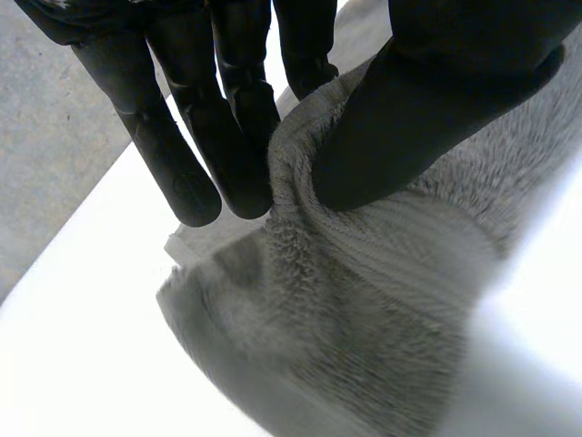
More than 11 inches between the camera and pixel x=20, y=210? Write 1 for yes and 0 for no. 1
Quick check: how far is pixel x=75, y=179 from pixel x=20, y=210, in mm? 96 millimeters
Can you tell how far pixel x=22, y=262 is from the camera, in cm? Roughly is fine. 61 centimeters
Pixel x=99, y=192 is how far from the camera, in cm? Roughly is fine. 61 centimeters
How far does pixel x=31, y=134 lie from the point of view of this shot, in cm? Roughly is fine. 57 centimeters
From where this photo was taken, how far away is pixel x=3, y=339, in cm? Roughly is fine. 53 centimeters
